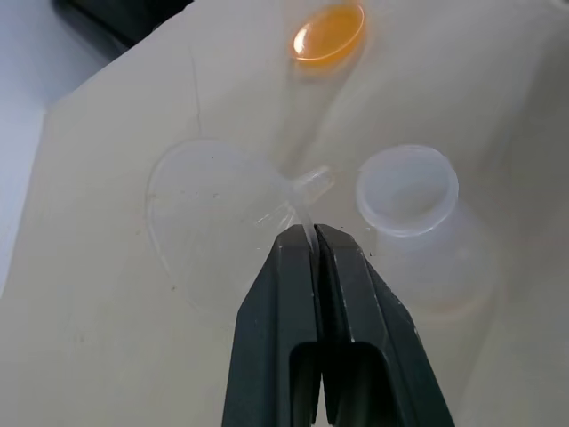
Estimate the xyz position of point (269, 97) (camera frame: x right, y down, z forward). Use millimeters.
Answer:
(-14, -116, 345)

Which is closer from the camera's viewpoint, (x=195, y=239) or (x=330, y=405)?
(x=330, y=405)

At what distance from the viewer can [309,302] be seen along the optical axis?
0.210 feet

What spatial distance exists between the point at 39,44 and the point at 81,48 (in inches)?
3.49

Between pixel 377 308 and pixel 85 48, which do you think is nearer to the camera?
pixel 377 308

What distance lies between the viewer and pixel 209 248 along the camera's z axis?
0.451 ft

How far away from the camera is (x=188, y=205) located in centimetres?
13.7

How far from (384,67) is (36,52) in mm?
872

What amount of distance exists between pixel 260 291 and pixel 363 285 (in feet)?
0.07

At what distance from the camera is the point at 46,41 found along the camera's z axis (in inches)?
32.23

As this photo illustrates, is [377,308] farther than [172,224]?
No

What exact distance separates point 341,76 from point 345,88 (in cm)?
1.6

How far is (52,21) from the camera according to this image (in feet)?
2.76

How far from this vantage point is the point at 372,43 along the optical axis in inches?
12.02

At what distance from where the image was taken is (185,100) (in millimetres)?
442

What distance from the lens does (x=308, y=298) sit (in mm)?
65

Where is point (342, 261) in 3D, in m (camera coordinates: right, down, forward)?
(0.012, 0.010, 0.073)
